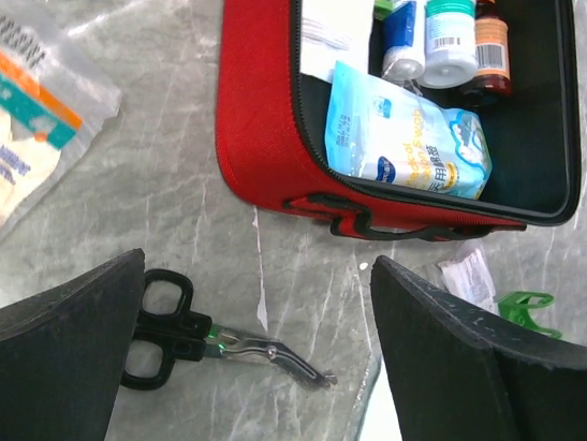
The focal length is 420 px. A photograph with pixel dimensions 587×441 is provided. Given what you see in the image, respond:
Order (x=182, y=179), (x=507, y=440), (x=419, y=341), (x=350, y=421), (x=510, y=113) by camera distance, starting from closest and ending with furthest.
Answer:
(x=507, y=440) → (x=419, y=341) → (x=182, y=179) → (x=350, y=421) → (x=510, y=113)

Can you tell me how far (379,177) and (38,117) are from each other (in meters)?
0.204

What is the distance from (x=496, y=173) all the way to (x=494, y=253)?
8.1cm

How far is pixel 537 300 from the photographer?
1.322 ft

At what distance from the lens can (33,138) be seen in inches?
7.63

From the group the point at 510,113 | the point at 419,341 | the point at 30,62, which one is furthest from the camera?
the point at 510,113

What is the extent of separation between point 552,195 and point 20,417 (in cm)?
34.7

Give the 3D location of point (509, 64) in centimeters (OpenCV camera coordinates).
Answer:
(18.2, -13.1, 35.8)

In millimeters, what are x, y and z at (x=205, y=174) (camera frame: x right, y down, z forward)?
(-52, -27, 246)

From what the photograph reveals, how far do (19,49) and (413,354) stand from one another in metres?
0.217

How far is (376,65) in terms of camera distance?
319mm

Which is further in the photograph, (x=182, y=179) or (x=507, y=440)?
(x=182, y=179)

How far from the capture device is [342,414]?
28.7cm

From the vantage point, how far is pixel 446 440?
8.7 centimetres

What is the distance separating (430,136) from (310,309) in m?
0.159

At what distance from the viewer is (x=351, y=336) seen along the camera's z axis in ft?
0.971

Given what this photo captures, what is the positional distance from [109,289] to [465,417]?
0.305 ft

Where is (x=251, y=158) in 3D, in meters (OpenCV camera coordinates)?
(-0.022, -0.033, 0.218)

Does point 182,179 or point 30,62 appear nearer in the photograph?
point 30,62

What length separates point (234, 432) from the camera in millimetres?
243

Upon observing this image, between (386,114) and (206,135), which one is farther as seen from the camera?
(386,114)

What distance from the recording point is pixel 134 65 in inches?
8.97

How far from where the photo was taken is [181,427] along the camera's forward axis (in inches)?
8.93
